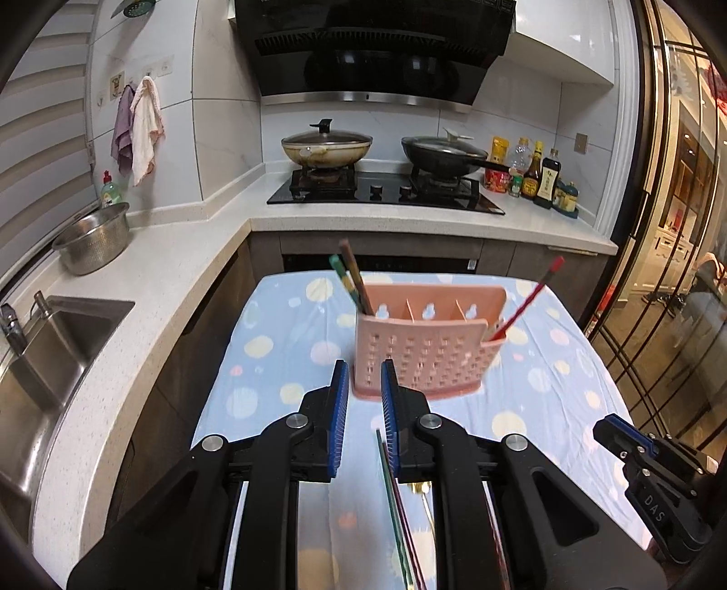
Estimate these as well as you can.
A string stretched from the point at (395, 267) to the point at (471, 177) would measure 72.5cm.
The Euclidean distance from the point at (426, 303) to the point at (226, 178) measures 80.8cm.
The depth of the point at (148, 162) is 52.3cm.
In camera coordinates, the point at (226, 178) has a depth of 79.2cm.
The point at (166, 145) has a depth from the camera of 54.4cm.
The vector from the point at (148, 162) to the point at (166, 145) has a length of 7.1cm.
